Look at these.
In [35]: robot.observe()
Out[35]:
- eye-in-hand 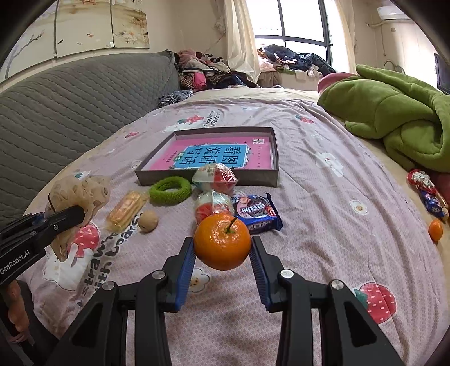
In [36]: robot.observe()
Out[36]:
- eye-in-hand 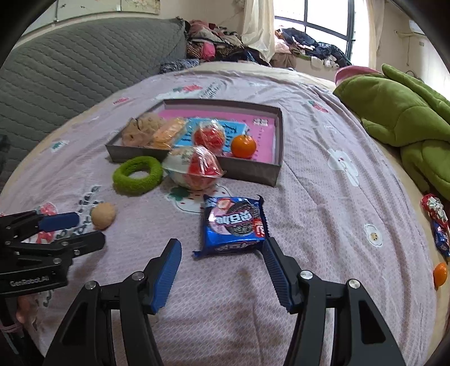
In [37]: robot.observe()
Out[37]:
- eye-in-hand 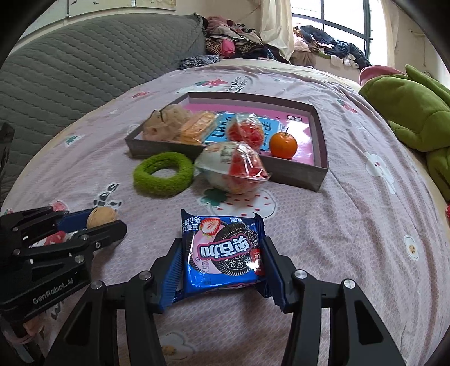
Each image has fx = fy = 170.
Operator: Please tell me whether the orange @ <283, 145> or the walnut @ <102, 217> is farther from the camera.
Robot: orange
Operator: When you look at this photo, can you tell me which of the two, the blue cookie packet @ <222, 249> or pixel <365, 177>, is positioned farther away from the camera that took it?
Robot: pixel <365, 177>
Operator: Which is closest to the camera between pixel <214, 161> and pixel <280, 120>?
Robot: pixel <214, 161>
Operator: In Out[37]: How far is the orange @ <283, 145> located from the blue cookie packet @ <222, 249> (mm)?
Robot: 157
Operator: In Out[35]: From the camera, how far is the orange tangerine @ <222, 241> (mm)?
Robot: 101
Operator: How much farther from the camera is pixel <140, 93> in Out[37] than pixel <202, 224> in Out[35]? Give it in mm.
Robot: 404
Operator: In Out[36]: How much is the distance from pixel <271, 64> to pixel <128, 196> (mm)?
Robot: 2569
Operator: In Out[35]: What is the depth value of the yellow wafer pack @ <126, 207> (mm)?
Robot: 259
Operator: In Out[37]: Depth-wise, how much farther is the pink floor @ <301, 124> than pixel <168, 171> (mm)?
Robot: 69
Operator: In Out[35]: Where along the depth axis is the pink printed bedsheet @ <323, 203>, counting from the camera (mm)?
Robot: 234
